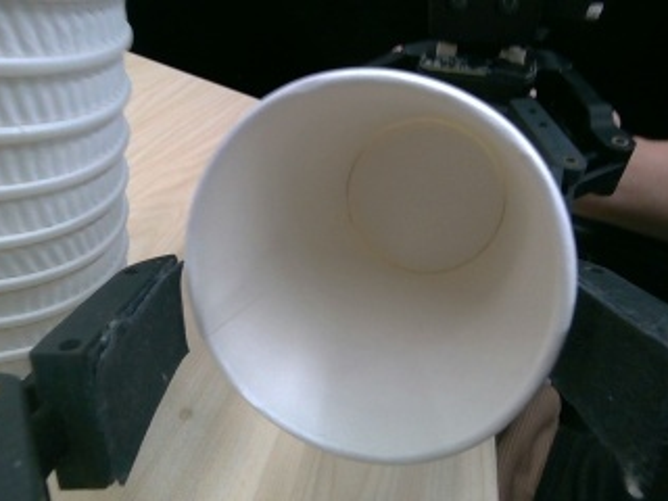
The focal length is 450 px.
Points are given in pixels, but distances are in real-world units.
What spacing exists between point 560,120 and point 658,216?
7.84 inches

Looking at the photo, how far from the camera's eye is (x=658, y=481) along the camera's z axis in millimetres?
62

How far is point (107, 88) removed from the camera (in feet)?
0.384

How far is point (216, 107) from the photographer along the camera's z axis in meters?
0.484

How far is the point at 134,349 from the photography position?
7.3 cm

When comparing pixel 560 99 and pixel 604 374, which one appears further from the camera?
pixel 560 99

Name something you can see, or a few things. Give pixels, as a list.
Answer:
- cup (383, 259)

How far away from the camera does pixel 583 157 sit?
160 mm

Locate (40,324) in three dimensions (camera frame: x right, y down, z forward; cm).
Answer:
(-9.0, 2.3, 13.4)

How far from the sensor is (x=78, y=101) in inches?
4.26

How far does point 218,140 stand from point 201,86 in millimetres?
134

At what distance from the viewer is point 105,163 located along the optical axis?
126mm

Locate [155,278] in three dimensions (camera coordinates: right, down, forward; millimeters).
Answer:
(-34, 5, 84)

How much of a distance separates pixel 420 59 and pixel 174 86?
0.375 m

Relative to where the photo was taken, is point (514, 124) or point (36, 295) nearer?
point (36, 295)

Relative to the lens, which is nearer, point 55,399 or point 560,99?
point 55,399

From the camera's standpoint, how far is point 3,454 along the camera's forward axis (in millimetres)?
51

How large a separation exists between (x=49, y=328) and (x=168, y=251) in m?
0.151
